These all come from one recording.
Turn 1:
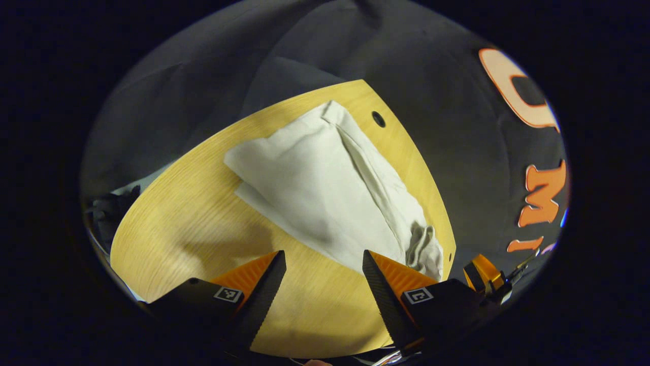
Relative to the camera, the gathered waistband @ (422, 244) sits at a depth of 32 cm.
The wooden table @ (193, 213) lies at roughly 13 cm from the camera.
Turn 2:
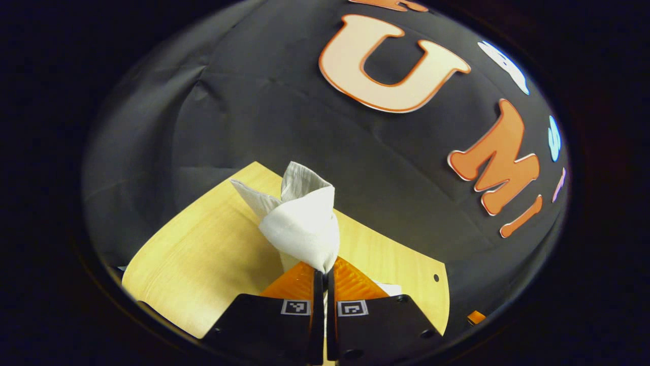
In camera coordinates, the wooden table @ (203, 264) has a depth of 25 cm.
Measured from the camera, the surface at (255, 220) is 43 cm away.
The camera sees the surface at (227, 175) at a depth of 58 cm.
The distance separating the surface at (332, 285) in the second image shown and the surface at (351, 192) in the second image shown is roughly 48 cm.
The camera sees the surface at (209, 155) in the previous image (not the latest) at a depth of 16 cm.
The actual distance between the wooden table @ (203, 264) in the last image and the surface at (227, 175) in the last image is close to 43 cm.
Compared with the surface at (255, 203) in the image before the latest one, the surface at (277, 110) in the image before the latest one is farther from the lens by 6 cm.
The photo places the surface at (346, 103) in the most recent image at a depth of 36 cm.
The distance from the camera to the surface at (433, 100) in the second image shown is 28 cm.
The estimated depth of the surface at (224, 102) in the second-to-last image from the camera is 40 cm.
